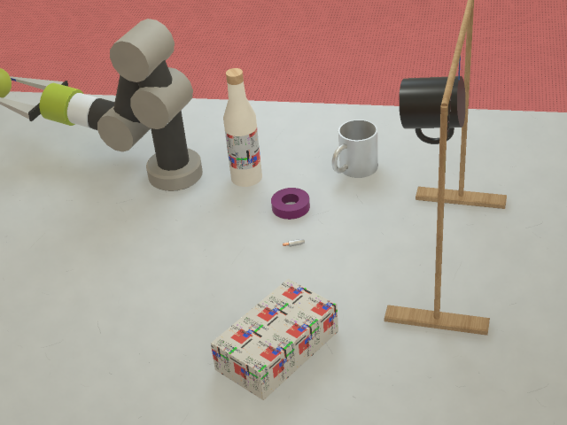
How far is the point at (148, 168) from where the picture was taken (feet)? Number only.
6.0

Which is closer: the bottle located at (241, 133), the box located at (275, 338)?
box

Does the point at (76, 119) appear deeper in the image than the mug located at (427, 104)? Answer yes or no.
yes

